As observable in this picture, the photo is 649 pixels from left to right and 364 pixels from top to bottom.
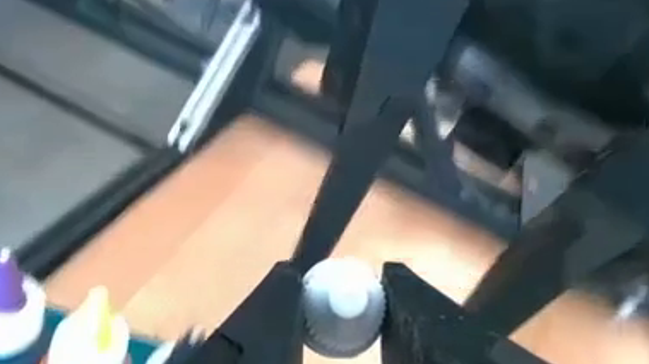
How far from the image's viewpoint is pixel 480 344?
0.240ft

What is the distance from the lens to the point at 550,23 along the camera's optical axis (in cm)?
14.0

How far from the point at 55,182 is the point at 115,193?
1340 millimetres

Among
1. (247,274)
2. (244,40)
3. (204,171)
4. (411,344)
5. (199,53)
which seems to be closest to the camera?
(411,344)

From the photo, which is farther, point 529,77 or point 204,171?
point 204,171

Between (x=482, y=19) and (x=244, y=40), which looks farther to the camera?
(x=244, y=40)

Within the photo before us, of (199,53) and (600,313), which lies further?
(199,53)

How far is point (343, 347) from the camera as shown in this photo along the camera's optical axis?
0.097 metres

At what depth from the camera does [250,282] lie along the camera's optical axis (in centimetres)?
38.6

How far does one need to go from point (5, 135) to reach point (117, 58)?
29.67 inches

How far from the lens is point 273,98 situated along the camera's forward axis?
0.573 metres

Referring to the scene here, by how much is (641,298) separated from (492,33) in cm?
49.8

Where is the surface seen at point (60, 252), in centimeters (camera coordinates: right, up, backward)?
(-17.0, -4.5, -34.0)

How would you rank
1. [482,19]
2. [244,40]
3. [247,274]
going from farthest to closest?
[244,40] > [247,274] > [482,19]

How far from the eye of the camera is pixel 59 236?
0.350 meters

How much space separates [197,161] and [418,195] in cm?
22.0

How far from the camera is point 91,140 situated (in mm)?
1792

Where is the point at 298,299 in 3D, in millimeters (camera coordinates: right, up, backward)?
(-4, -19, -90)

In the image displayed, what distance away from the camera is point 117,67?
7.310 feet

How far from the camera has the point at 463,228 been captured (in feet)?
1.767

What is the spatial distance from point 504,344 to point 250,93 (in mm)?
499

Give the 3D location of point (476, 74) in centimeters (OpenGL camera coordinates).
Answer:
(3.7, 2.7, -14.1)

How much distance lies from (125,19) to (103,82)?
1.654 metres
